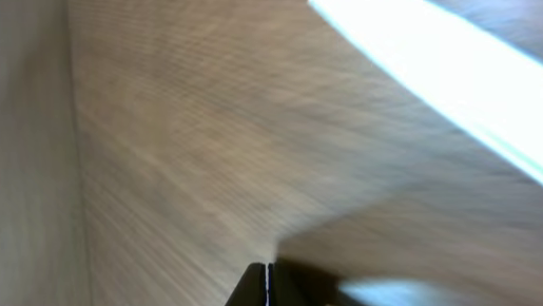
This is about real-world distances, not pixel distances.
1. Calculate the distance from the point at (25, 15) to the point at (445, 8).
Roughly 20.6 cm
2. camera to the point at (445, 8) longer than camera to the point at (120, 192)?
Nope
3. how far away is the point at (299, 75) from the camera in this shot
Roughly 8.0 cm
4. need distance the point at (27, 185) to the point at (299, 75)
Roughly 20.5 cm
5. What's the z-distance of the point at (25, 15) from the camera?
Roughly 17.8 cm
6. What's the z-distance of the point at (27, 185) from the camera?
Roughly 20.8 cm
